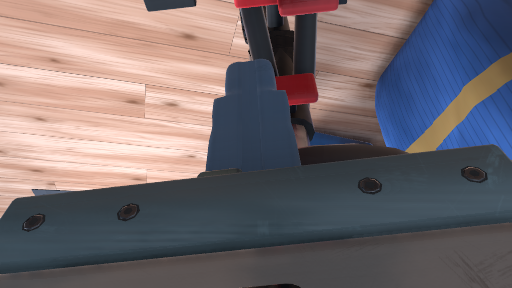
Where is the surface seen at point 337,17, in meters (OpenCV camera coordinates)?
(0.212, -0.329, 0.915)

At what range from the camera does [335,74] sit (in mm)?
1075

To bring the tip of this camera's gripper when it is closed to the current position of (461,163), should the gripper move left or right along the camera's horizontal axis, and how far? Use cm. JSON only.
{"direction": "right", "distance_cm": 4.5}

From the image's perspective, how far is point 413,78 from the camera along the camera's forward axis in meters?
0.863

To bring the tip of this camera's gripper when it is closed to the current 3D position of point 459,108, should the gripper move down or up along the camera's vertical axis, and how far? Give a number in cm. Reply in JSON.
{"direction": "up", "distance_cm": 4.2}

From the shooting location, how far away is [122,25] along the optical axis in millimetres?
898

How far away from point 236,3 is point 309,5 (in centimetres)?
3.7

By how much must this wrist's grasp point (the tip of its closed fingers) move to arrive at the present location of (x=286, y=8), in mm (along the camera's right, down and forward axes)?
(15, -29, -10)

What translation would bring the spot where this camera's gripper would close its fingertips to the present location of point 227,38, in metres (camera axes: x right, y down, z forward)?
(-0.075, -0.255, 0.787)

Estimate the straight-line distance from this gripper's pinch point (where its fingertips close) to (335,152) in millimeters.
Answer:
53

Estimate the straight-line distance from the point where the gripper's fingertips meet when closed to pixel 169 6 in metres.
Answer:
0.383

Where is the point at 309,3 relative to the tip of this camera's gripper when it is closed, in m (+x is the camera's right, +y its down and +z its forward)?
(0.025, -0.031, -0.011)

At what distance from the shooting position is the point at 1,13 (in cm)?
85.3

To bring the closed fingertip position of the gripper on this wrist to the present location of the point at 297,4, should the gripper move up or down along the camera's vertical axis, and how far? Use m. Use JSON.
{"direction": "up", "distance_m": 0.031}

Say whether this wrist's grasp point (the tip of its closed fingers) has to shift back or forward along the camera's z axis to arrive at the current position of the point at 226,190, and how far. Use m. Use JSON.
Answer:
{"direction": "back", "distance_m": 0.086}

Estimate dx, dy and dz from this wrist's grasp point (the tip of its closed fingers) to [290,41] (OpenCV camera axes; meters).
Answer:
(0.043, -0.093, 0.260)

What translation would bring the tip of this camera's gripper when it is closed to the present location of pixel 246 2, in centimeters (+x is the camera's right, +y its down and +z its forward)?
(-0.2, -3.8, 0.6)

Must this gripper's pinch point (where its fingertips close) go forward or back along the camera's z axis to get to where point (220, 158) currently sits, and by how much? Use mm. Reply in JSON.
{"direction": "back", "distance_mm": 58}
